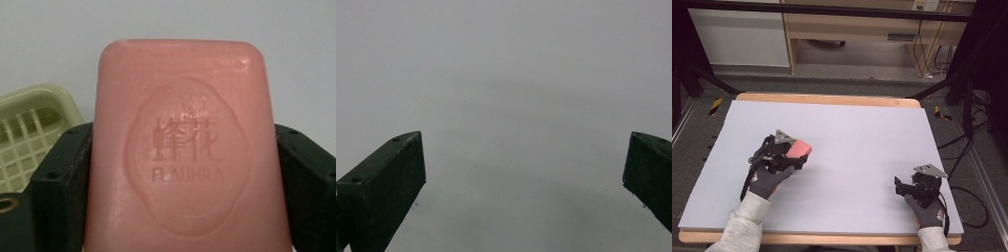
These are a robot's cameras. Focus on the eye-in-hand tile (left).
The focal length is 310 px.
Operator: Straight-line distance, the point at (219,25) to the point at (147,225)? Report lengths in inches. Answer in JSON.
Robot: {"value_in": 9.4}
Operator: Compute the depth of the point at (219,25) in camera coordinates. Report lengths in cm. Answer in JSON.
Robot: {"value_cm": 27.5}
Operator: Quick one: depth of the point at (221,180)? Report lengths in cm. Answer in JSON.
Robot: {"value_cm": 7.1}
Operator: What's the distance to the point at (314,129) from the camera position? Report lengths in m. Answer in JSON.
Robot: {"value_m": 0.228}
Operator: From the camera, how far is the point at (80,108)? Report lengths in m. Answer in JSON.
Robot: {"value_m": 0.216}
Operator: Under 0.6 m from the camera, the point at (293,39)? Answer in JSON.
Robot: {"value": true}
